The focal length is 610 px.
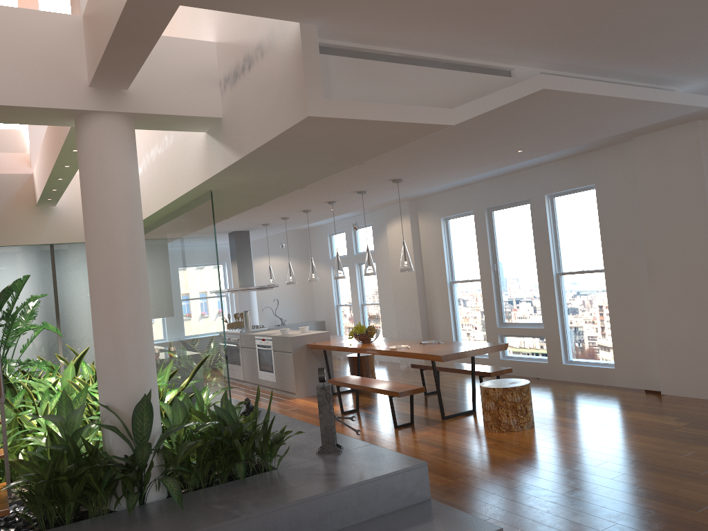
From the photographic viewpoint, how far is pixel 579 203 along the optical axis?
7.40m

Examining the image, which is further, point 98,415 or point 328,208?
point 328,208

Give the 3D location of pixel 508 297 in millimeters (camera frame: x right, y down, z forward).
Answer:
(2132, 444, 8458)

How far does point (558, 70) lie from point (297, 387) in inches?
219

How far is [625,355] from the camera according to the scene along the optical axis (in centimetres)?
688

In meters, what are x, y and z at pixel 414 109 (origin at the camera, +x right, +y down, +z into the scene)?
(0.31, -0.80, 3.16)

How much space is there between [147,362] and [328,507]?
1302 mm

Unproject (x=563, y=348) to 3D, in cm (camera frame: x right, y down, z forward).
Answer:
(261, 103, 766)

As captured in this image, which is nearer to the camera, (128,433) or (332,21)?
(332,21)

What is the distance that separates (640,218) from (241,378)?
6382mm

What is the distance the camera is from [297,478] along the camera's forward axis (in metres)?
3.58

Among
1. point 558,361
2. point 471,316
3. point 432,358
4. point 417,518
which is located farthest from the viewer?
point 471,316

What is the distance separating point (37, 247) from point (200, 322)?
130 inches

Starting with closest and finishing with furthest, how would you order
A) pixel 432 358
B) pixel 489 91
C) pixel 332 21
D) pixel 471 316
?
pixel 332 21 < pixel 489 91 < pixel 432 358 < pixel 471 316

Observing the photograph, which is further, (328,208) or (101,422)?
(328,208)

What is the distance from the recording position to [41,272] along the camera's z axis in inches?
281

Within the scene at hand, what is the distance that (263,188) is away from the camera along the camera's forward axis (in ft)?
15.5

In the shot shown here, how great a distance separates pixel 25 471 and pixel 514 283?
6495 millimetres

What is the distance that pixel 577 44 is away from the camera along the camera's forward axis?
138 inches

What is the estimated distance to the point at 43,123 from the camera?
140 inches

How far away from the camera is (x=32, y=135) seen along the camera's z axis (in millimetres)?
7168

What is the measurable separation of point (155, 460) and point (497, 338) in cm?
599

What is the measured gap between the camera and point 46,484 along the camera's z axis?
10.5 feet
